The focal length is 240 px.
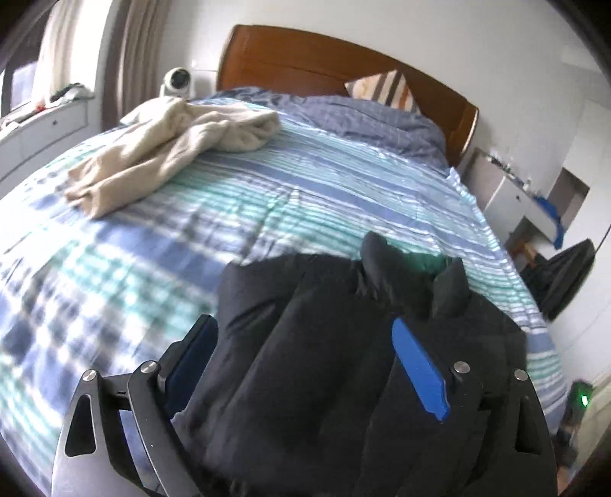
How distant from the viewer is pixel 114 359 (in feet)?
0.478

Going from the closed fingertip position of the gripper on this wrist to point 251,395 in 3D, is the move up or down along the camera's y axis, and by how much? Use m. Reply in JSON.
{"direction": "down", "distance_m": 0.069}

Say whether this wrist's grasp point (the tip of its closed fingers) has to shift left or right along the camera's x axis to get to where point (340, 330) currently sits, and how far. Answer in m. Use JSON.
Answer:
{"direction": "right", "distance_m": 0.036}

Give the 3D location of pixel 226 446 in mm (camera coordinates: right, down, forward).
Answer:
(-54, 132, 118)

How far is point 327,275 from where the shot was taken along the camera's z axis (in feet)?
0.901

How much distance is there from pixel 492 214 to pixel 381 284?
1.592 m

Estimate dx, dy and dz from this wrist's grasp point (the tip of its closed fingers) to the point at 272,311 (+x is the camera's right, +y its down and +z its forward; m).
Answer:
(-0.030, 0.019, 0.091)

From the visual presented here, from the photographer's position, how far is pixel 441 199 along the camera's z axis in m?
0.751

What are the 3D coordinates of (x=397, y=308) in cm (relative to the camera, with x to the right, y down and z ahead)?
(11.5, 6.4, 26.9)

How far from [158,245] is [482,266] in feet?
2.202

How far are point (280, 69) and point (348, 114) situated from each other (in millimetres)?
589

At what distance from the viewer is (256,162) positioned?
1.686ft

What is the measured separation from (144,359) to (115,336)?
39mm

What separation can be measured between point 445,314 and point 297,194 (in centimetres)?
33.8

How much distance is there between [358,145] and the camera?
915 mm

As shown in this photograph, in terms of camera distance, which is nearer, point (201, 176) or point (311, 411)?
point (311, 411)

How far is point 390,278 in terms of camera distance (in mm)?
289

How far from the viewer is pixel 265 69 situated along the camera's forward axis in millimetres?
1177

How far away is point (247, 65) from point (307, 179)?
4.358 ft

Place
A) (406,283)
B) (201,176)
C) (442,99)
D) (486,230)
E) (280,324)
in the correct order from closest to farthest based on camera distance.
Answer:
(280,324) < (406,283) < (201,176) < (486,230) < (442,99)

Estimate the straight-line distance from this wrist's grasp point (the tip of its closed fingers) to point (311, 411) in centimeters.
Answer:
8.9

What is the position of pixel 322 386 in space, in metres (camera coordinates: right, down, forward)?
(0.015, 0.106, 0.173)

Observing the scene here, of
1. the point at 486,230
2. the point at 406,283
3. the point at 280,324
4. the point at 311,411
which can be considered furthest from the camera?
the point at 486,230

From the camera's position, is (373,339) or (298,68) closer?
(373,339)

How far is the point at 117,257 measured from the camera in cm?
21.7

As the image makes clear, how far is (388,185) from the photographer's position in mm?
665

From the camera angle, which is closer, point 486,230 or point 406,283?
point 406,283
